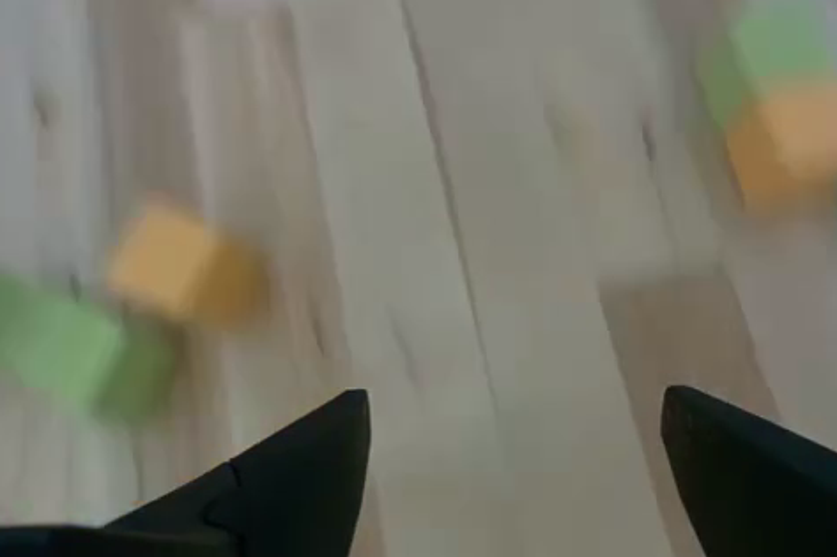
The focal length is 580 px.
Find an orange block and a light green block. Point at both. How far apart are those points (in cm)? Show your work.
Orange block: at (798, 138), depth: about 17.6 cm
Light green block: at (94, 359), depth: about 16.9 cm
Offset across the image: about 22.4 cm
Depth offset = 17.6 - 16.9 = 0.7 cm
Distance = sqrt(offset across the image^2 + depth offset^2) = sqrt(22.4^2 + 0.7^2) = 22.4 cm
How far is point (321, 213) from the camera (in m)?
0.208
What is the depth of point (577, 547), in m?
0.179
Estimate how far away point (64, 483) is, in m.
0.189
